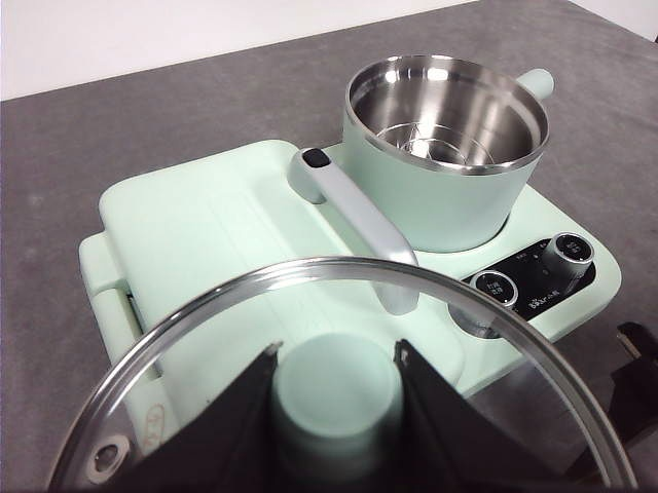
camera to the point at [151, 152] distance pls
(Unit: cm) About 51.8 cm.
Given 8 cm, is the point at [105, 384] nearer the camera than that? No.
Give me the depth of the point at [471, 412]. (Unit: cm) About 8.6 cm.
Is the camera more than 23 cm away from the point at [9, 219]? Yes.
When you look at this picture and think about how far things are from the camera, which would you say is nearer, the point at [105, 135] or the point at [243, 45]? The point at [105, 135].
